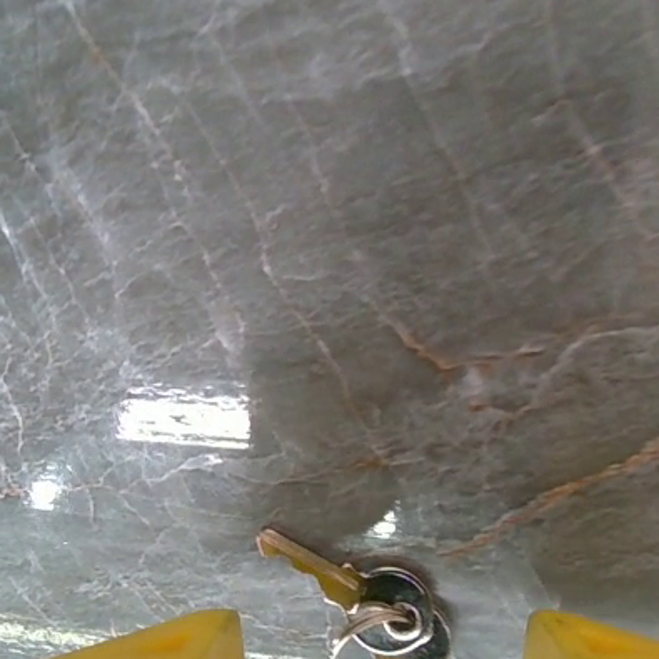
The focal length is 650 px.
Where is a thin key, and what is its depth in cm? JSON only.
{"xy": [339, 583], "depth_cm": 10.4}
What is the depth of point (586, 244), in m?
0.08
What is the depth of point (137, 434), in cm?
10.2
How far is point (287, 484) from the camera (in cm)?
10.1
